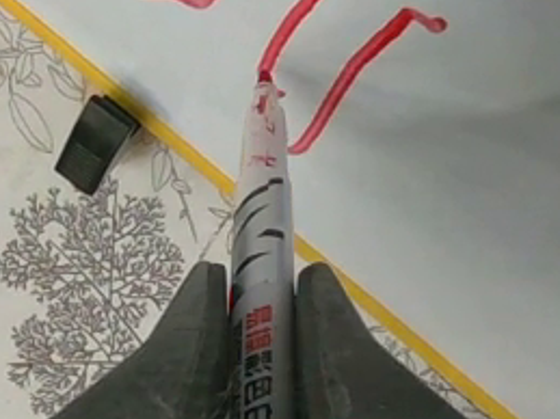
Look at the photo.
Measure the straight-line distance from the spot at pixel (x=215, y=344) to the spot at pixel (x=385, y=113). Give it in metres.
0.092
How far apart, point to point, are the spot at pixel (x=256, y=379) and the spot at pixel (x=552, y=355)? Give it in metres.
0.109
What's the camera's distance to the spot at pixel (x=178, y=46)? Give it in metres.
0.215
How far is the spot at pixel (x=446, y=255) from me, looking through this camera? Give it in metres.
0.209
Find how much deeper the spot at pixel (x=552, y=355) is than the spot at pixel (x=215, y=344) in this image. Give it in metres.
0.102
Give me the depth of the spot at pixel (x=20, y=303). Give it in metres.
0.286
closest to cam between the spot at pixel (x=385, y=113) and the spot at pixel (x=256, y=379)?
spot at pixel (x=256, y=379)
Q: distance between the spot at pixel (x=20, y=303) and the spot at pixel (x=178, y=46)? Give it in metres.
0.113
